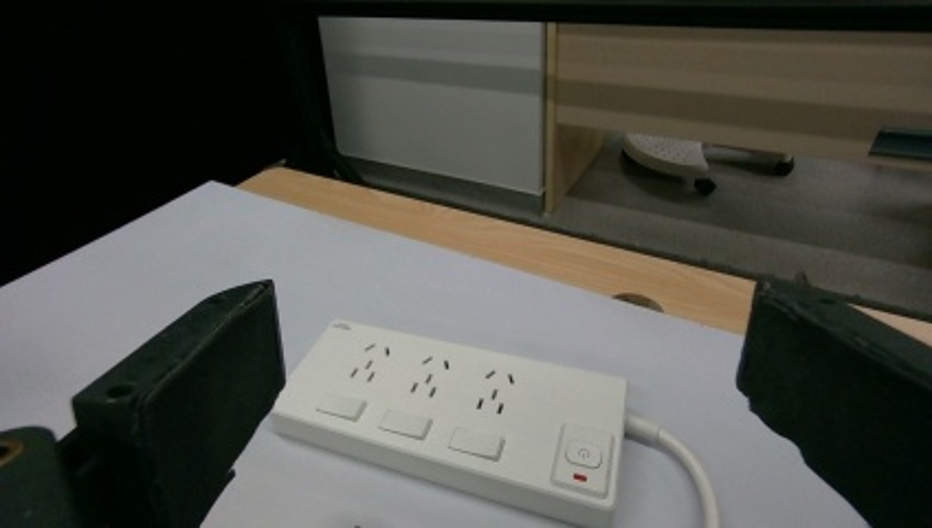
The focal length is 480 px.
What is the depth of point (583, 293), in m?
0.395
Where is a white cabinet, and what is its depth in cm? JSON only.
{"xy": [434, 100], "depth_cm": 160.9}
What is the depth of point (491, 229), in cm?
52.1
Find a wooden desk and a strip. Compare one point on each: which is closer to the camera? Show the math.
Wooden desk: pixel (746, 75), depth ≈ 118.7 cm
Strip: pixel (451, 416), depth ≈ 28.0 cm
Comparison: 28.0 < 118.7
Closer: strip
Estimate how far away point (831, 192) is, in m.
1.643
